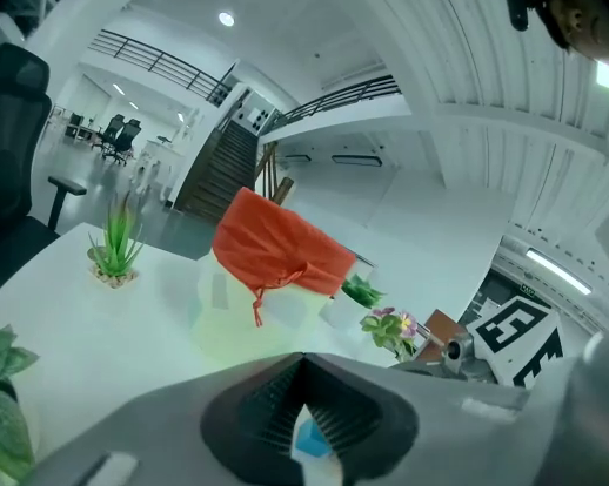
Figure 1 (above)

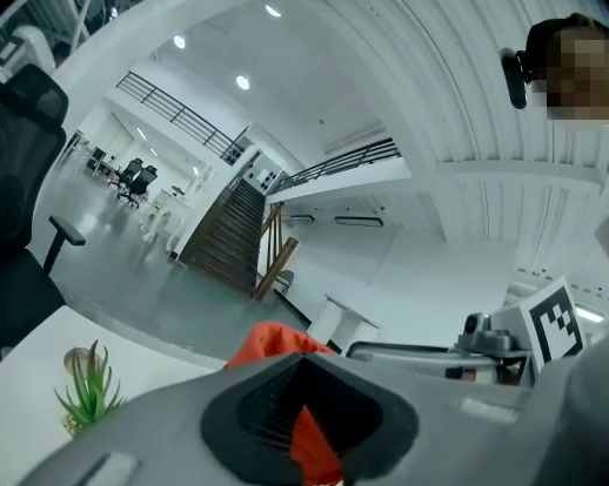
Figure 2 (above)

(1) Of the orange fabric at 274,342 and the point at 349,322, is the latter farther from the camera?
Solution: yes
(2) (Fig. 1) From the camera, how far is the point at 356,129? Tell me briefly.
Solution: 2.37 m from the camera.
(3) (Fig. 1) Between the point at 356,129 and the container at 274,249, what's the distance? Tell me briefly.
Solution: Straight line: 2.88 m.
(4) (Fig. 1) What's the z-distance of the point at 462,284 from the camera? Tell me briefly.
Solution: Close to 1.76 m.
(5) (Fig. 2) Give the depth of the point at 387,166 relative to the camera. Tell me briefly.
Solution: Approximately 2.23 m.
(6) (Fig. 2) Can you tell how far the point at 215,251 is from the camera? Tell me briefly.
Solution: 2.86 m from the camera.
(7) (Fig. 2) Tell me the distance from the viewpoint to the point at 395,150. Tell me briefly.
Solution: Depth: 2.53 m.
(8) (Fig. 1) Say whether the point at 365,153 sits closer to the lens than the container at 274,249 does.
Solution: no
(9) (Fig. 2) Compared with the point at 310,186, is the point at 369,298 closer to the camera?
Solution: yes
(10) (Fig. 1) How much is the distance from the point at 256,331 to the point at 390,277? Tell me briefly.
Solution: It comes to 2.63 m.
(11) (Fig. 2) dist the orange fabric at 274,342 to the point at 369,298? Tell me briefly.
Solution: Straight line: 2.84 m.
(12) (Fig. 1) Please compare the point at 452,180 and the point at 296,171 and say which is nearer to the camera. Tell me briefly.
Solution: Should be the point at 452,180.
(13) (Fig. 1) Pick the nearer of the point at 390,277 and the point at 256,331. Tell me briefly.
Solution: the point at 256,331
